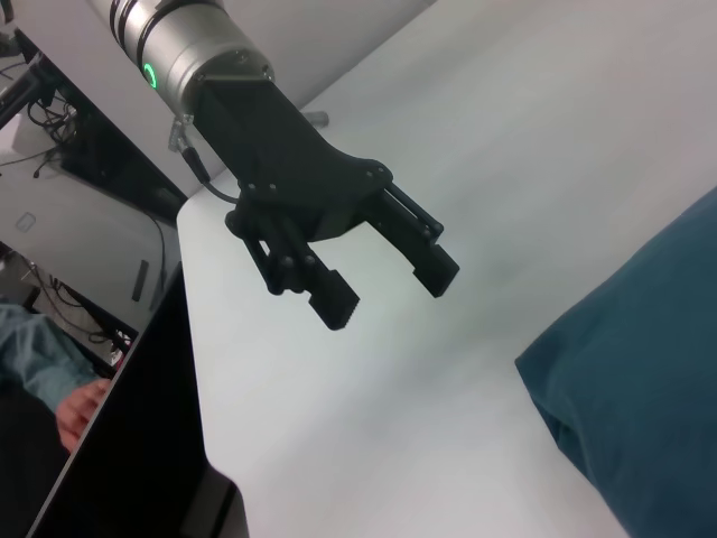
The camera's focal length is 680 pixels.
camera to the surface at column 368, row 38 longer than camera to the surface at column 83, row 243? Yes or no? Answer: No
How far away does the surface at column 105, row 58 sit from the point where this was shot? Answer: About 69cm
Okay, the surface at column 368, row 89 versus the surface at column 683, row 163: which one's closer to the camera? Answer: The surface at column 683, row 163
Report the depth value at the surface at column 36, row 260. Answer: About 160cm
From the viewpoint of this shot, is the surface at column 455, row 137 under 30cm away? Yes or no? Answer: No
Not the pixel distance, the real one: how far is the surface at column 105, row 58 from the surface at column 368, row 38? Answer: About 29cm
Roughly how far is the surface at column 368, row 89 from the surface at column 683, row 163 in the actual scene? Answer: About 38cm
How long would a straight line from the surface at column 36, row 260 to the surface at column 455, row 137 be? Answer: About 134cm
